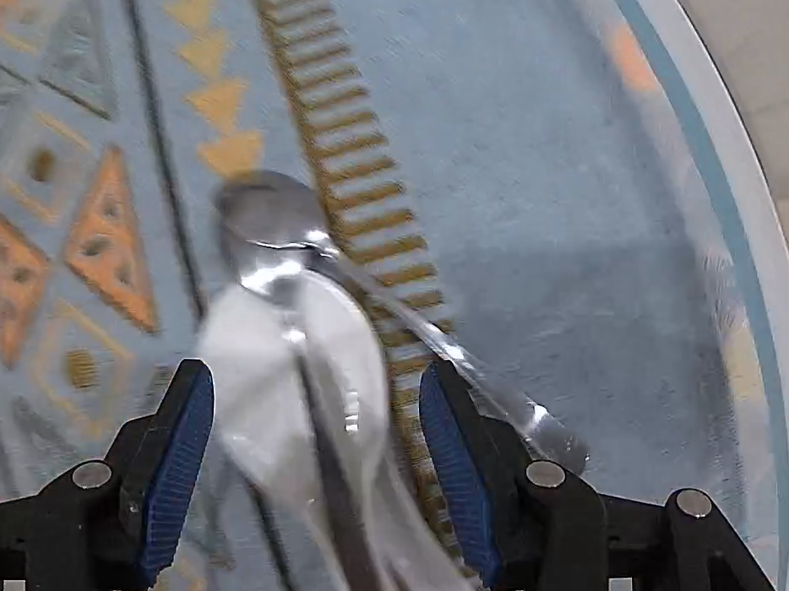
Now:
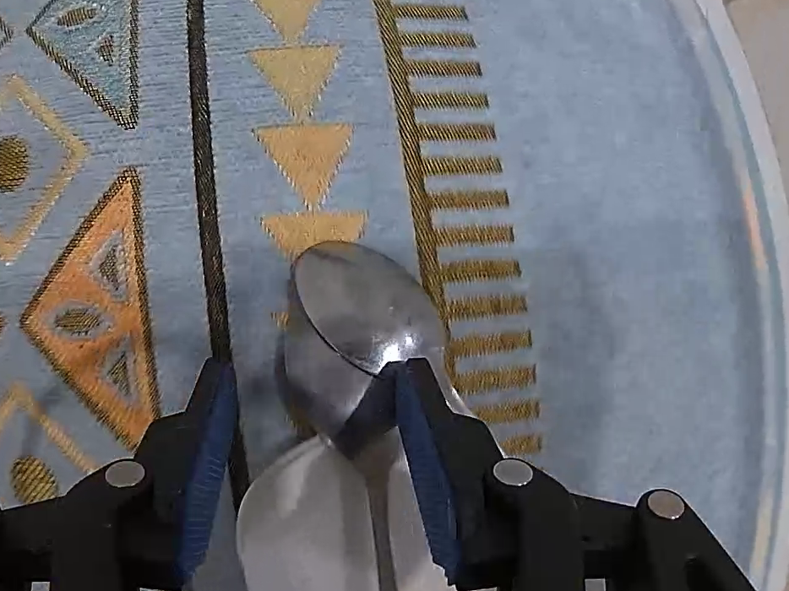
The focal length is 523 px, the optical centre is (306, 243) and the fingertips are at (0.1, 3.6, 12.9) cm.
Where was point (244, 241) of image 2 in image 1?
[189, 168]
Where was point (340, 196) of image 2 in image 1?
[244, 123]
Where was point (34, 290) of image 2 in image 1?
[68, 237]
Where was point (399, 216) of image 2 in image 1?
[284, 124]
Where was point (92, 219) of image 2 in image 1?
[96, 181]
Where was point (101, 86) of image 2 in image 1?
[89, 98]
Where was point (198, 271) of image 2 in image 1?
[164, 195]
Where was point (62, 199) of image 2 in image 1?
[77, 175]
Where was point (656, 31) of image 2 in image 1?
out of view
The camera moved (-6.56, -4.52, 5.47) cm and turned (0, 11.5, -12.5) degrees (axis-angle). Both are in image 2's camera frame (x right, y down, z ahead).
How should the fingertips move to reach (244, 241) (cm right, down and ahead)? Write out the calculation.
Match in image 1: (189, 168)
Lens distortion: small
With the camera's turn undone = (189, 168) rotated by (0, -11.5, 12.5) degrees = (94, 126)
Disparity in x = 94 - 244 = -150 px
Pixels from centre = 94 - 306 = -212 px
Depth = (focal length * move right - pixels from centre * move ahead) / disparity = (523 * (-6.56) - (-212) * 5.47) / (-150) = (-3430.88 - (-1159.64)) / (-150) = -2271.24 / (-150) = 15.1 cm
Right of the camera = (x - centre x) * depth / focal length = (244 - 306) * 15.1 / 523 = -1.8 cm
Down from the camera = (y - centre y) * depth / focal length = (241 - 243) * 15.1 / 523 = -0.1 cm
From the fingertips = (right, down, depth) - fingertips = (-1.8, -0.1, 15.1) - (0.1, 3.6, 12.9) = (-1.9, -3.7, 2.2) cm
Between the fingers? no
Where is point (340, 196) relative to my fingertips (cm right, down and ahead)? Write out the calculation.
Match in image 1: (244, 123)
Lens distortion: small
With the camera's turn undone = (244, 123) rotated by (0, -11.5, 12.5) degrees = (164, 95)
Disparity in x = 164 - 340 = -176 px
Pixels from centre = 164 - 306 = -142 px
Depth = (focal length * move right - pixels from centre * move ahead) / disparity = (523 * (-6.56) - (-142) * 5.47) / (-176) = (-3430.88 - (-776.74)) / (-176) = -2654.14 / (-176) = 15.1 cm
Right of the camera = (x - centre x) * depth / focal length = (340 - 306) * 15.1 / 523 = 1.0 cm
Down from the camera = (y - centre y) * depth / focal length = (196 - 243) * 15.1 / 523 = -1.4 cm
From the fingertips = (right, down, depth) - fingertips = (1.0, -1.4, 15.1) - (0.1, 3.6, 12.9) = (0.9, -5.0, 2.2) cm
Between the fingers? no
